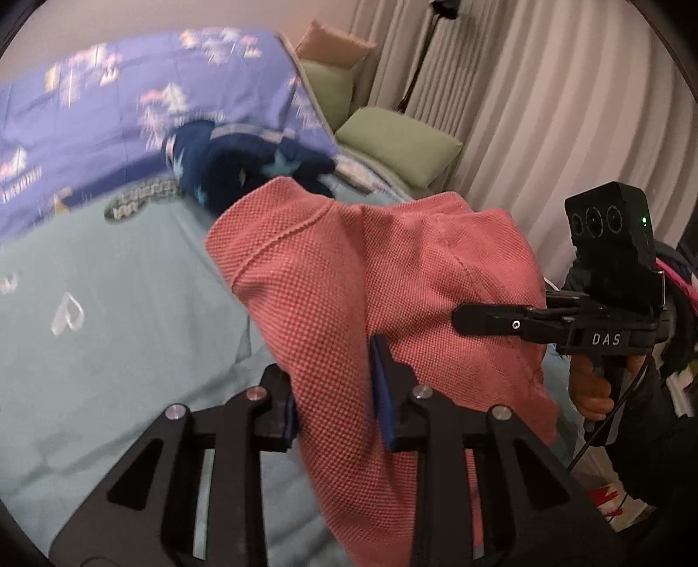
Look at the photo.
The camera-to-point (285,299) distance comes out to 9 cm.
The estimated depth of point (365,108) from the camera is 107 cm.
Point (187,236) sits 26 cm from the camera.
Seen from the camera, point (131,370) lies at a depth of 14 cm.
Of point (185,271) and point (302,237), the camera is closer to point (302,237).
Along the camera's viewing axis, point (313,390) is 8 cm out.
